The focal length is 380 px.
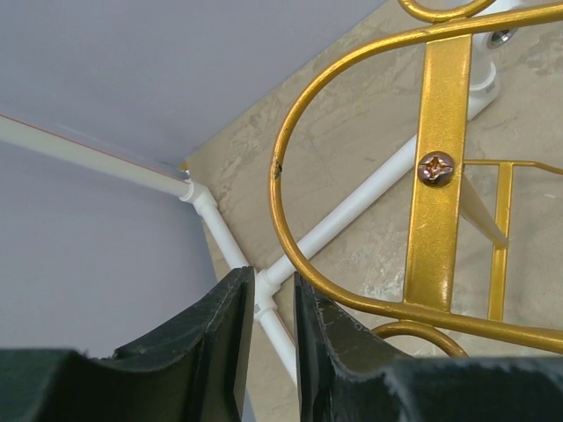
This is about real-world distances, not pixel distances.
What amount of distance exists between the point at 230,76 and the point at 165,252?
0.875 feet

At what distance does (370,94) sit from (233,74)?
0.20 metres

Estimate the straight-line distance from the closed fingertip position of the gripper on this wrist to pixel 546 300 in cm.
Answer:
32.1

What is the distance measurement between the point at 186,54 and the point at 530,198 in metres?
0.43

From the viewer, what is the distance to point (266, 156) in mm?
560

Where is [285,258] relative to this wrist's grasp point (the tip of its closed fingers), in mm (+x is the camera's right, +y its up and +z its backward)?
(9, -35, -329)

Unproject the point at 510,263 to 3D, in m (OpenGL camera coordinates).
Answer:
(0.226, -0.052, -0.362)

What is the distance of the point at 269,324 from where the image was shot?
1.545ft

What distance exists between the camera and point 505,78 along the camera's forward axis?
398mm

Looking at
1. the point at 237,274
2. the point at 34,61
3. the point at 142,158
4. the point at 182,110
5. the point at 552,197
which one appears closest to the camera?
the point at 237,274

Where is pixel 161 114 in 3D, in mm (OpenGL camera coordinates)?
(-176, 142, -562)

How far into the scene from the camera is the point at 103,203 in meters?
0.51

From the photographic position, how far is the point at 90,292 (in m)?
0.43

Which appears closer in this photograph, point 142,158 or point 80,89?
point 80,89

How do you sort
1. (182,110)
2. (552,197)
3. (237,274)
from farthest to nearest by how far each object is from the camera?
(182,110) → (552,197) → (237,274)

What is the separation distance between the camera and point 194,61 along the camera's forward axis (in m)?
0.50

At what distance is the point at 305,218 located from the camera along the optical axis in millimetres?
503

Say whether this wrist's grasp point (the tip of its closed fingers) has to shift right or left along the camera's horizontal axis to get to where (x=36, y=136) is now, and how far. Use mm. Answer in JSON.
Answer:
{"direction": "left", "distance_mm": 245}

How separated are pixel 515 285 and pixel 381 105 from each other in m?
0.26

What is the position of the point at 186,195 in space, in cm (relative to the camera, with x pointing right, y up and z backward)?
(-14.0, 2.3, -56.8)

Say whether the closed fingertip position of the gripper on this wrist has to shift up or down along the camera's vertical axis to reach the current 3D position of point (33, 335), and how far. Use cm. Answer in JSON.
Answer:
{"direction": "down", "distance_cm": 9.4}

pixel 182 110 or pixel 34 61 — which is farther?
pixel 182 110

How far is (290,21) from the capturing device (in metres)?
0.49

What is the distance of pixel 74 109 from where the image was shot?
1.674ft

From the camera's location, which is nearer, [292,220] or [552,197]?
[552,197]

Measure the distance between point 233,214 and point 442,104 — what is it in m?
0.49

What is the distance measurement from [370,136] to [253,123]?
0.20 meters
